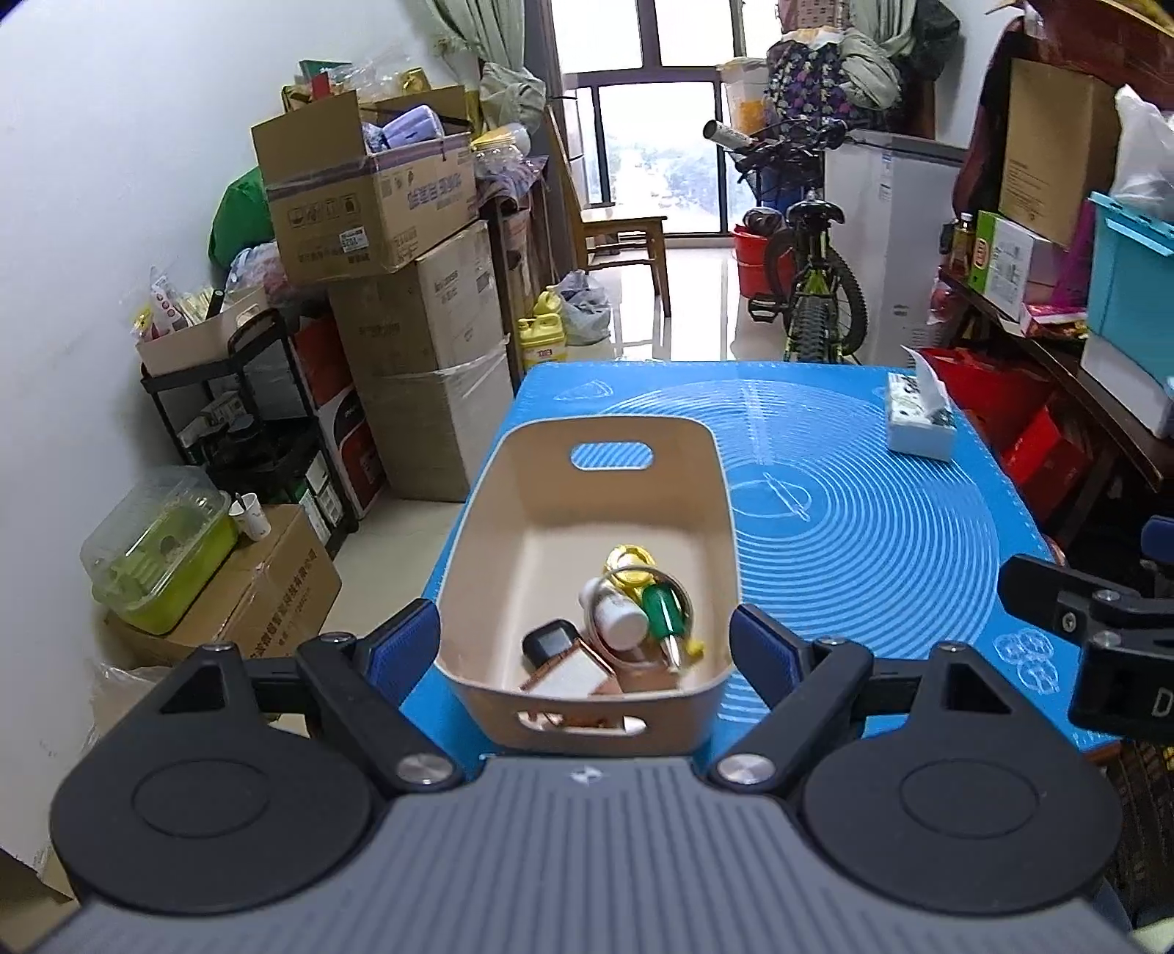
Looking through the camera, the beige plastic bin seen at (540, 528) is about 56.8 centimeters away.
Measured across, the white bottle seen at (621, 624) comes to 3.5 centimeters.
In real life, the white bottle seen at (621, 624) is about 6.3 centimeters long.
From where the picture was taken, the white bottle seen at (621, 624) is about 39.8 centimeters away.
